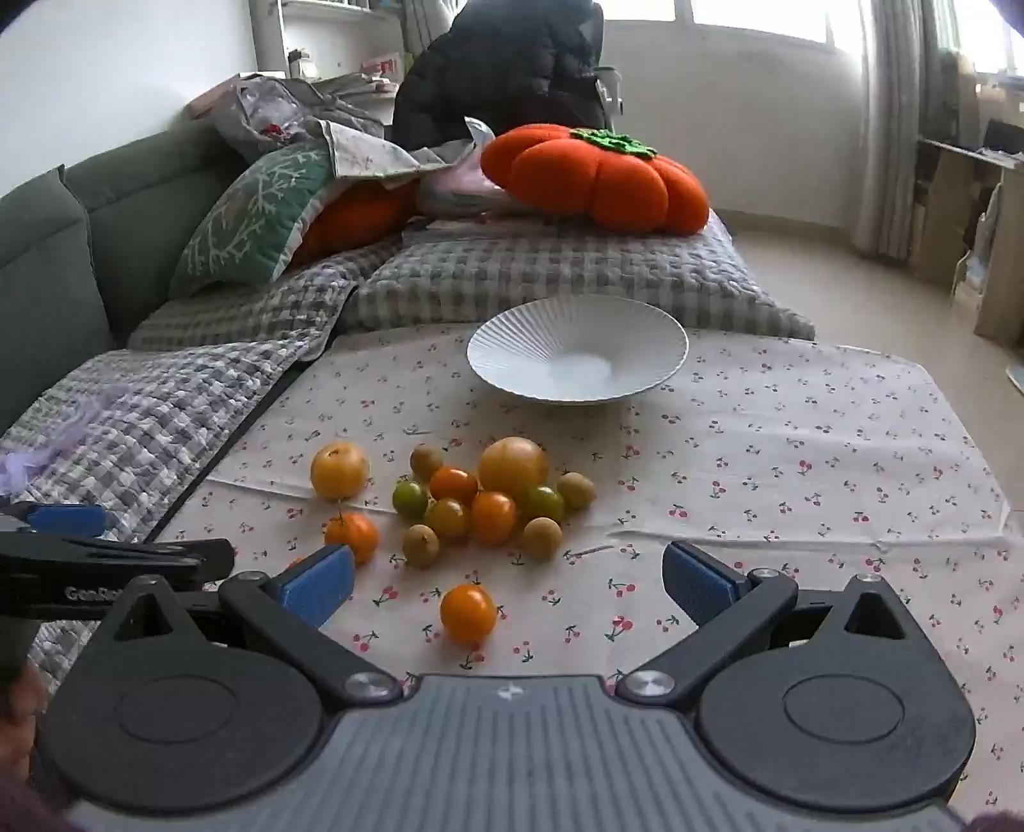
The green pillow at pixel (250,235) or the orange tomato at pixel (467,608), which one is longer in real life?
green pillow
Ignoring horizontal offset, is the small brown kiwi-like fruit at pixel (542,536) down or up from the white ribbed plate at pixel (567,347) in the frame?
down
is the small brown kiwi-like fruit at pixel (542,536) more than 1.1 centimeters across
(yes/no)
yes
In relation to the orange tomato at pixel (467,608), is the green pillow at pixel (250,235) right or left in the image?
left
relative to the camera, is the white ribbed plate at pixel (567,347) farther or closer than the small brown kiwi-like fruit at pixel (542,536)?
farther
